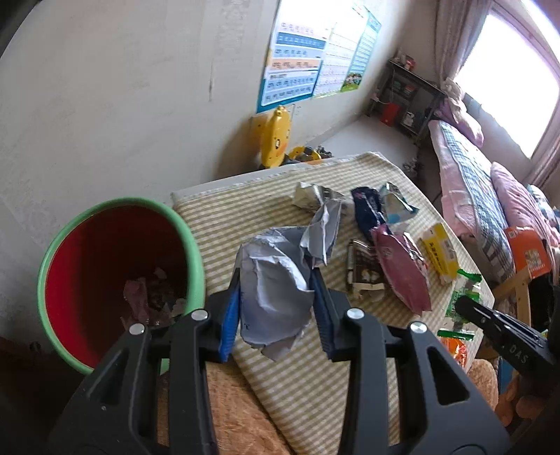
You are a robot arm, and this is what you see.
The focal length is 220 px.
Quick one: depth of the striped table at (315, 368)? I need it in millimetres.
197 millimetres

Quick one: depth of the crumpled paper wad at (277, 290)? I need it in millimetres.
100 millimetres

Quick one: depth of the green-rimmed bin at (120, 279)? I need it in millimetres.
308 millimetres

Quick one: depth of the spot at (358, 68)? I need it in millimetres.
1084 millimetres

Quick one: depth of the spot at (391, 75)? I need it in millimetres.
1713 millimetres

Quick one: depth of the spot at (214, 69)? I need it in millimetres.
388 millimetres

